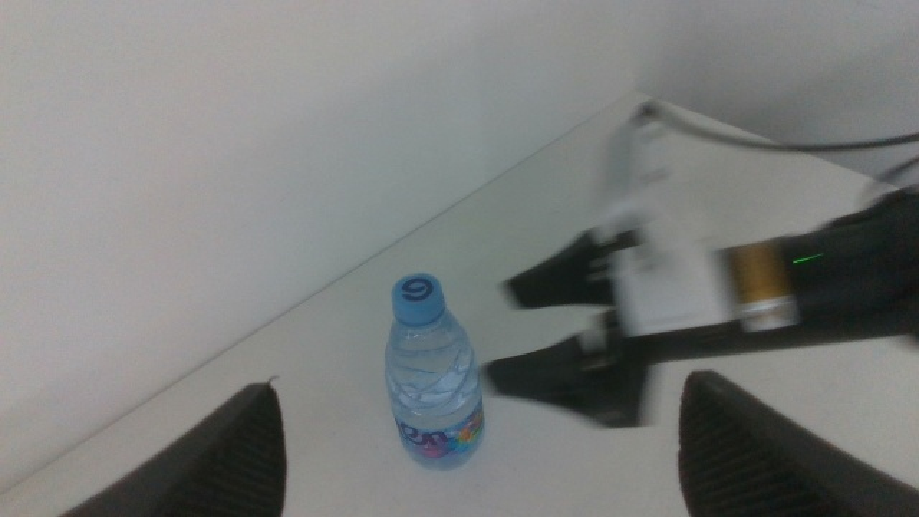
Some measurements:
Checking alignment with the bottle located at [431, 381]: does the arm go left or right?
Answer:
I'm going with left.
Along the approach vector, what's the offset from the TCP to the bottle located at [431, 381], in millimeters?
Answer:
254 millimeters ahead.
